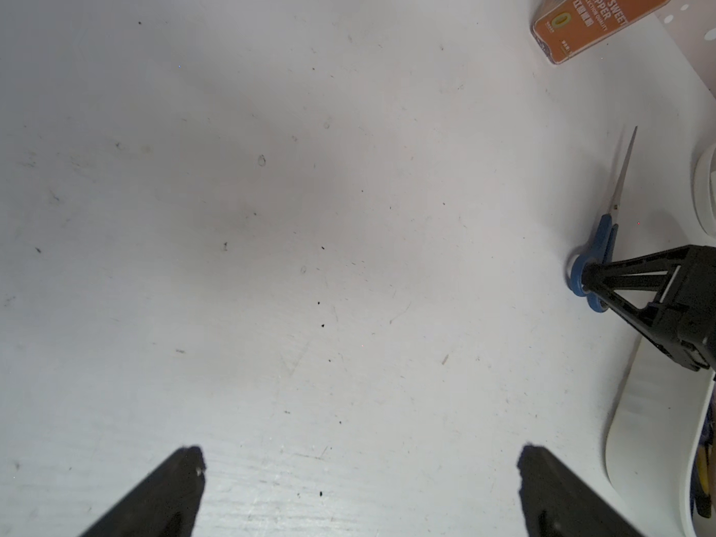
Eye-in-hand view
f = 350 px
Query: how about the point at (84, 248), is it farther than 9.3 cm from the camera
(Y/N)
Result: Y
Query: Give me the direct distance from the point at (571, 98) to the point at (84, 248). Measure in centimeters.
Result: roughly 37.6 cm
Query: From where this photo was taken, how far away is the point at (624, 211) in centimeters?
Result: roughly 34.1 cm
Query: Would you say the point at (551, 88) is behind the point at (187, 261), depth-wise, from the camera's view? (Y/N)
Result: Y
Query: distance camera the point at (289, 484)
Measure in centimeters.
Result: roughly 19.1 cm
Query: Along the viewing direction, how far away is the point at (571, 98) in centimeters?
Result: roughly 30.9 cm
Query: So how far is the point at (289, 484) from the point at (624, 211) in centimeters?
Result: roughly 37.6 cm
